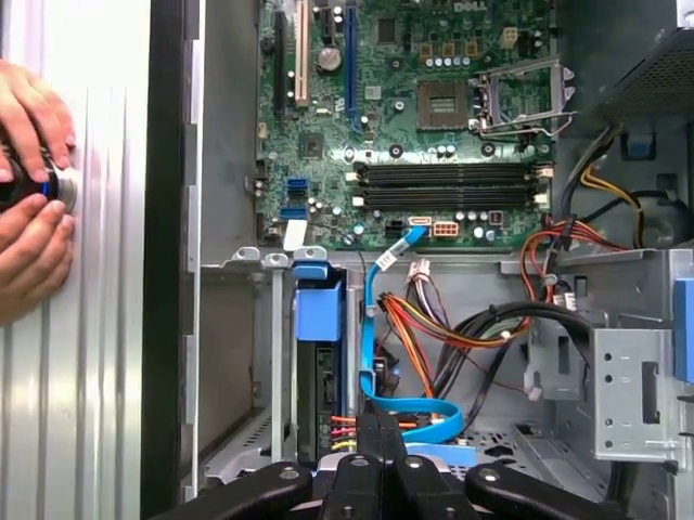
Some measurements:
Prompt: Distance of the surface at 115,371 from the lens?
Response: About 39.9 cm from the camera.

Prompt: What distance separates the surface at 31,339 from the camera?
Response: I'd say 41.0 cm.

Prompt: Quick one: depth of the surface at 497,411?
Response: Its depth is about 35.3 cm.

